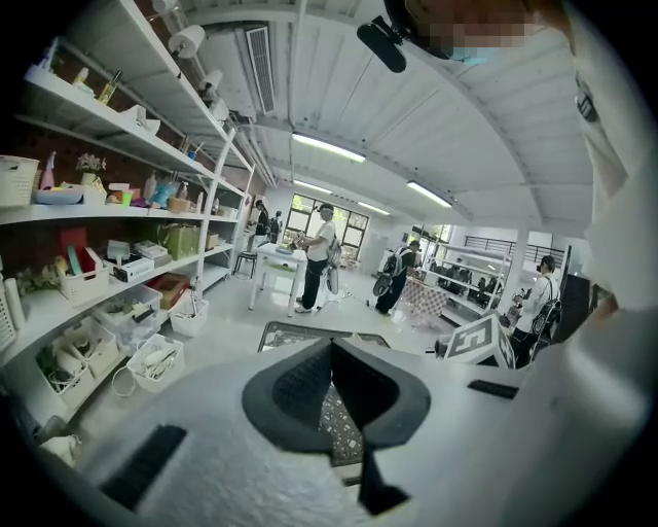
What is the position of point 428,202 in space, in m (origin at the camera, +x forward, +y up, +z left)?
(3.784, 1.686, -2.817)

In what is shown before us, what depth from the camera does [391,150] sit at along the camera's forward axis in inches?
91.02

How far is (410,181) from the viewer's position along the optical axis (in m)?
2.536

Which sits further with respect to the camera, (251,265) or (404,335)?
(251,265)

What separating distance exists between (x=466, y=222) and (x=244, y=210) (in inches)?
226.42

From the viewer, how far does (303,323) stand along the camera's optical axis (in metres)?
1.901

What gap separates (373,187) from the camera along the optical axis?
4.201m

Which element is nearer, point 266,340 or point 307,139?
point 266,340

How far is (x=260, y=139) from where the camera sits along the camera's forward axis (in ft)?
9.180

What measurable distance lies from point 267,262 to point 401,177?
9.799ft

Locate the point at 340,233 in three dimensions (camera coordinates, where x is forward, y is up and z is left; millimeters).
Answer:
(4610, 868, -373)

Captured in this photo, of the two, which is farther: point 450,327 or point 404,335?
point 450,327

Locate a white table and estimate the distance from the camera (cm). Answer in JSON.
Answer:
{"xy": [276, 254], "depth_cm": 173.7}

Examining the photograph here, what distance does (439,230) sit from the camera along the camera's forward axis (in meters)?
4.653

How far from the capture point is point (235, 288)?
86.79 inches

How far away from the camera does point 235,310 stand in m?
1.693

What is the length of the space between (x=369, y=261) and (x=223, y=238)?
12.804ft

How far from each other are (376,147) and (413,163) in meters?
0.764
